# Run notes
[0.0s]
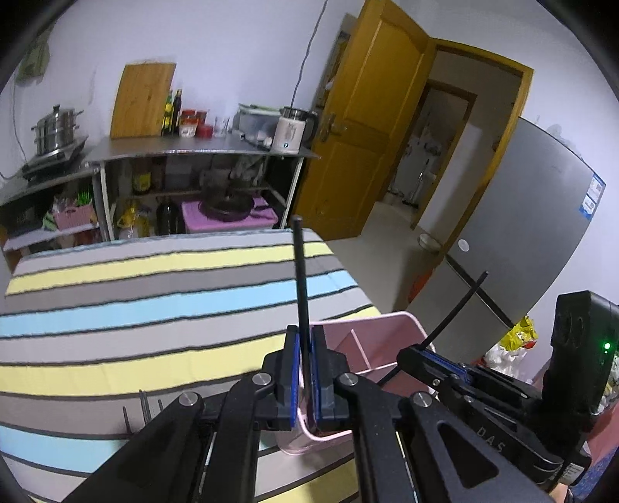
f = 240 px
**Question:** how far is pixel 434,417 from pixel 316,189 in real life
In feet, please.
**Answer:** 5.1 ft

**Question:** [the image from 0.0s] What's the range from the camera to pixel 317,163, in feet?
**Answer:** 4.5 ft

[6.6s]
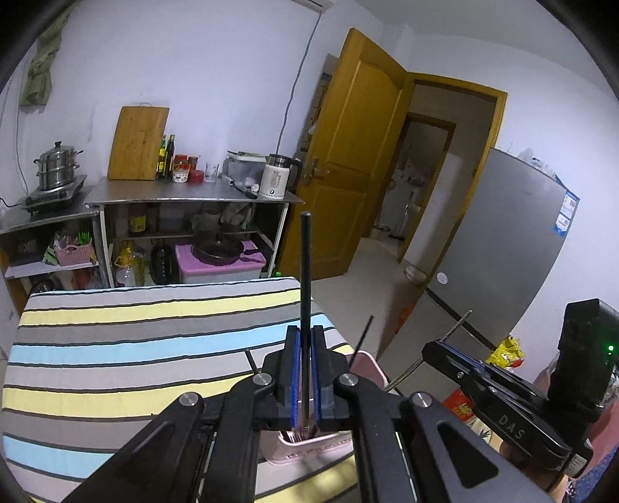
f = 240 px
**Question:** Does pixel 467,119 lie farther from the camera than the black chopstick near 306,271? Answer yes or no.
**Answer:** yes

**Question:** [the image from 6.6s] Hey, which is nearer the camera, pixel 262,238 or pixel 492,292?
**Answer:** pixel 492,292

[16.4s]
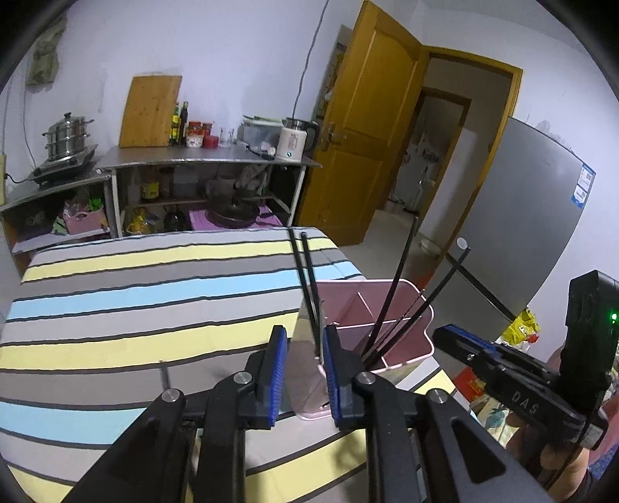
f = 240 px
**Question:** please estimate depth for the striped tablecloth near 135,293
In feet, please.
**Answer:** 1.0 ft

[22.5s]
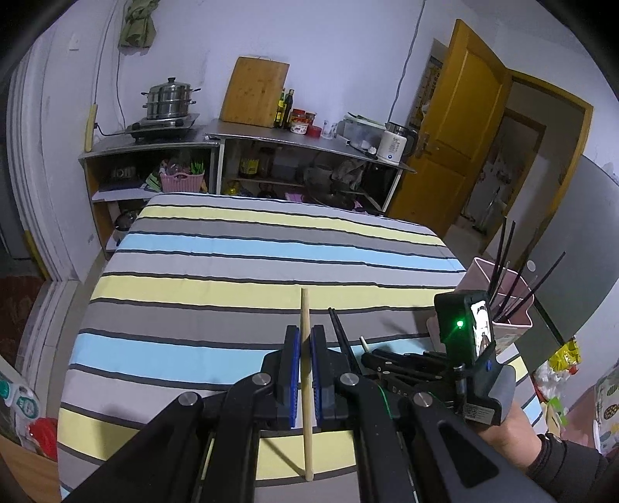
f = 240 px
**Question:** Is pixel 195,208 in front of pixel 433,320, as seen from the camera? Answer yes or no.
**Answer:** no

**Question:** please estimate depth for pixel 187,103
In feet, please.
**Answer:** 2.8 ft

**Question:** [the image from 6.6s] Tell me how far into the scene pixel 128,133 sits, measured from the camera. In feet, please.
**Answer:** 2.9 ft

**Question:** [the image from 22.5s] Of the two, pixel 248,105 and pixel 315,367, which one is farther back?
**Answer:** pixel 248,105

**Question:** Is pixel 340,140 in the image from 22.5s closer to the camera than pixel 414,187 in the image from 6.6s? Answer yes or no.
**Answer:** yes

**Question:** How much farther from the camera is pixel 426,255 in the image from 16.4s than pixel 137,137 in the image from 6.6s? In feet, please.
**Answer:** 5.3 ft

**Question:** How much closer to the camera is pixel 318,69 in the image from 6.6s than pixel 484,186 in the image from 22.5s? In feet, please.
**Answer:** 4.9 ft

